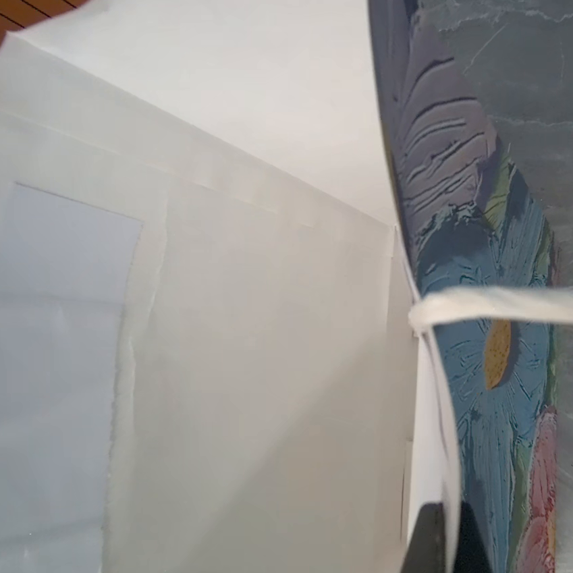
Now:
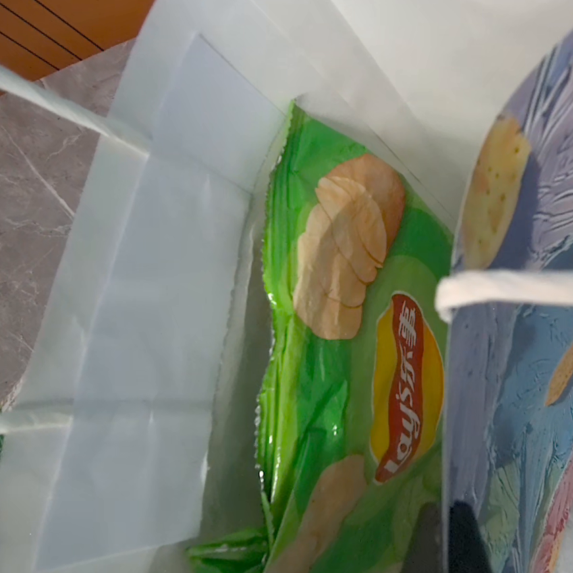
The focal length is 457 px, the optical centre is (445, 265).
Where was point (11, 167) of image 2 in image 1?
hidden
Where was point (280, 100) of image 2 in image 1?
moved
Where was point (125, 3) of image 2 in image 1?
out of view
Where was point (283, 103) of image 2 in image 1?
moved
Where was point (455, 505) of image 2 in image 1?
on the gripper
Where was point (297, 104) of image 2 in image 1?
moved
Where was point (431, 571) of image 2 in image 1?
on the gripper
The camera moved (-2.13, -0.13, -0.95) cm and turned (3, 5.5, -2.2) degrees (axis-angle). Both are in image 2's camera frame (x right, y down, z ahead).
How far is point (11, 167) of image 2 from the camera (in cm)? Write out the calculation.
In image 1: hidden, so can't triangulate
Estimated depth ≈ 54.3 cm
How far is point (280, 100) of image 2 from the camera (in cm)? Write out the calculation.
In image 1: it moved, so can't triangulate
Estimated depth ≈ 16.1 cm
